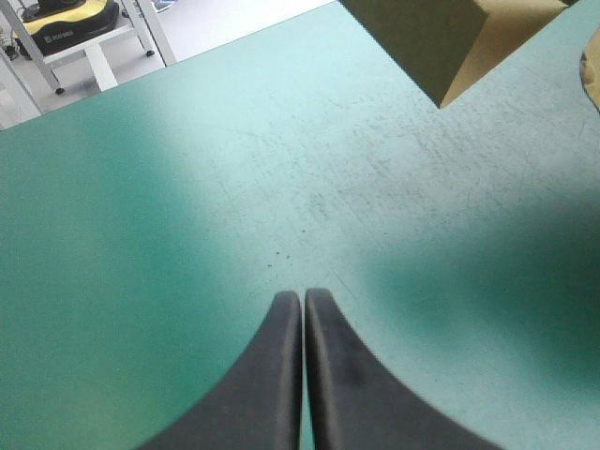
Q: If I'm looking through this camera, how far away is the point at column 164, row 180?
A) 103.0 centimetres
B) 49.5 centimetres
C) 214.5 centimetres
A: B
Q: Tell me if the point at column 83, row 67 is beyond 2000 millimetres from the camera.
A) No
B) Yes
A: B
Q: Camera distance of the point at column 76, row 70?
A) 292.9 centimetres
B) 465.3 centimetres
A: A
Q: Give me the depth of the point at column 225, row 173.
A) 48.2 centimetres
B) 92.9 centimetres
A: A
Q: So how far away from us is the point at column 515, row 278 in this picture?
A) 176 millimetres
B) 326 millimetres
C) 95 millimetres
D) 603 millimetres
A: B
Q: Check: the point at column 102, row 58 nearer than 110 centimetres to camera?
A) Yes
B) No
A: B
